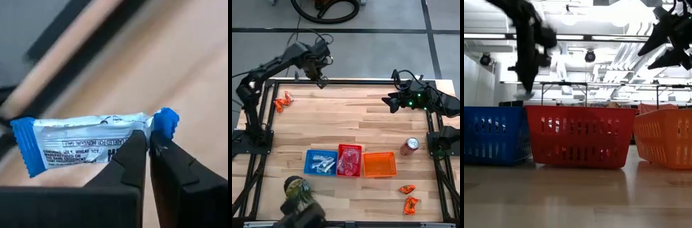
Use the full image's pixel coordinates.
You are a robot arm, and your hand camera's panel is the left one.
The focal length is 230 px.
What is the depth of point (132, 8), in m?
0.244
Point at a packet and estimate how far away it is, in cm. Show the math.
Pixel: (62, 146)
Endpoints: (19, 149), (178, 117)
Size in the image = sqrt((178 - 19)^2 + (149 - 117)^2) = 162 px
True size ≈ 7.7 cm
Distance from the camera = focal length * true size / size in the image = 230 * 7.7 / 162 = 10.9 cm
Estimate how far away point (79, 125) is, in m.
0.111
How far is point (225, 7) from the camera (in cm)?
23.6
